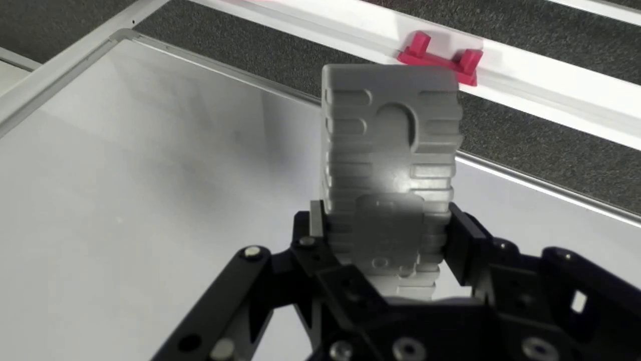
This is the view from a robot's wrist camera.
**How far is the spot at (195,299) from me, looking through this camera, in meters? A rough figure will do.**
Depth: 0.39m.

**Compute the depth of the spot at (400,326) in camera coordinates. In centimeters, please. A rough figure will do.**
It's roughly 8cm from the lens.

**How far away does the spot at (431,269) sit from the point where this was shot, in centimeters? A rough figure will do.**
I'd estimate 16cm.

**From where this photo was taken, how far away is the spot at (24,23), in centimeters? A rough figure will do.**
228cm from the camera.

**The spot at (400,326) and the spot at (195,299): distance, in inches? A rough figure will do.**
My estimate is 14in.

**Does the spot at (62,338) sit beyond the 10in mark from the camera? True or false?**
True.

